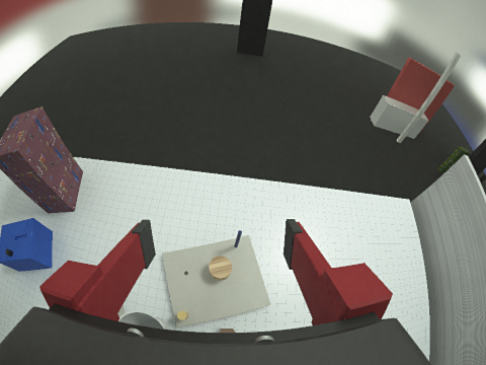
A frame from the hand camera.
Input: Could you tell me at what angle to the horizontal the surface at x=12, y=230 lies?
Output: approx. 0°
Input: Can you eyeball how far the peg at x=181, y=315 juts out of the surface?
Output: approx. 2.8 centimetres
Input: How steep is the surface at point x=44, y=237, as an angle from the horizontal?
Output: approx. 90°
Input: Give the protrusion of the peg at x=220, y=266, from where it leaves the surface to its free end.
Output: approx. 2.6 centimetres
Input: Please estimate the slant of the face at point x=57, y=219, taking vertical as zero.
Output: approx. 90°
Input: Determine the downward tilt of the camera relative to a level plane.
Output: approx. 56°
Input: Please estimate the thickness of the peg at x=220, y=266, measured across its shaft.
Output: approx. 3.4 centimetres
